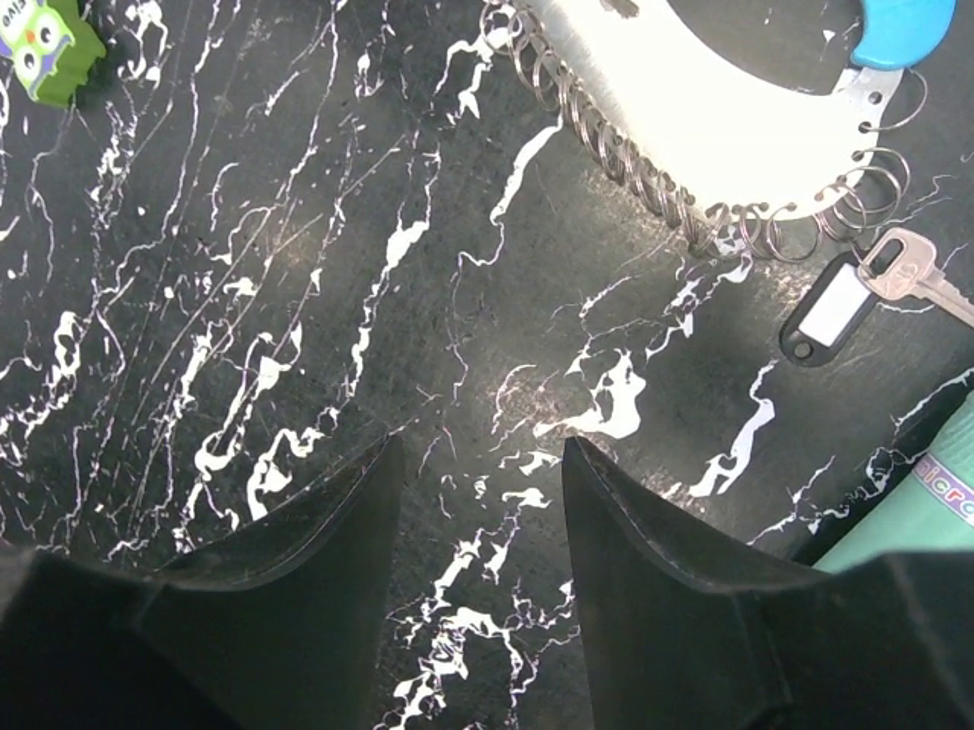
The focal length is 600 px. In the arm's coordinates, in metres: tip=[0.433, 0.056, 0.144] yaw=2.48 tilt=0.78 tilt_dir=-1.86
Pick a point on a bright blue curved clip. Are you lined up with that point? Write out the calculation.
Bright blue curved clip: at (904, 29)
Spot straight below the gripper: (581, 375)
Error right in the picture: about 0.110 m
Error up in the picture: about 0.125 m
Picture right, in the arm's axes = (cos(yaw), sin(yaw)) = (cos(2.48), sin(2.48)) = (-0.789, 0.614)
Picture up, in the arm's axes = (-sin(yaw), cos(yaw)) = (-0.614, -0.789)
Move = error right * picture right + error up * picture up = 0.110 * (-0.789, 0.614) + 0.125 * (-0.614, -0.789) = (-0.164, -0.031) m
New position = tip + move = (0.433, 0.056) + (-0.164, -0.031) = (0.269, 0.025) m
Distance to move = sqrt((-0.164)^2 + (-0.031)^2) = 0.167 m
Lined up (within 0.02 m)? 0.167 >= 0.02, so no
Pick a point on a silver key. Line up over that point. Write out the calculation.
Silver key: at (915, 274)
Spot straight below the gripper: (581, 375)
Error right in the picture: about 0.124 m
Error up in the picture: about 0.044 m
Picture right, in the arm's axes = (cos(yaw), sin(yaw)) = (cos(2.48), sin(2.48)) = (-0.789, 0.614)
Picture up, in the arm's axes = (-sin(yaw), cos(yaw)) = (-0.614, -0.789)
Move = error right * picture right + error up * picture up = 0.124 * (-0.789, 0.614) + 0.044 * (-0.614, -0.789) = (-0.125, 0.041) m
New position = tip + move = (0.433, 0.056) + (-0.125, 0.041) = (0.308, 0.097) m
Distance to move = sqrt((-0.125)^2 + 0.041^2) = 0.132 m
Lined up before moving (within 0.02 m)? 0.132 >= 0.02, so no
